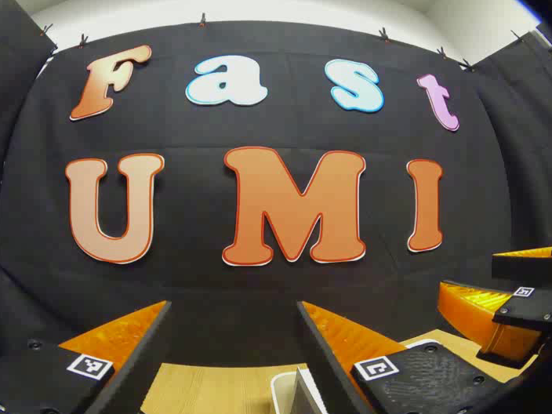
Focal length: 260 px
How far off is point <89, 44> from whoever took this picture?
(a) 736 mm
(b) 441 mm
(b) 441 mm
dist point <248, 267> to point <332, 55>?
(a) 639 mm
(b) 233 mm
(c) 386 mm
(a) 639 mm
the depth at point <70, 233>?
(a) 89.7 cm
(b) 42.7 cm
(b) 42.7 cm
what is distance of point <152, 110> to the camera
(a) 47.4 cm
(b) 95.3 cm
(a) 47.4 cm
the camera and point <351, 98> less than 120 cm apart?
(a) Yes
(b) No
(a) Yes
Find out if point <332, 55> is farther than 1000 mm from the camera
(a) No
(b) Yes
(a) No
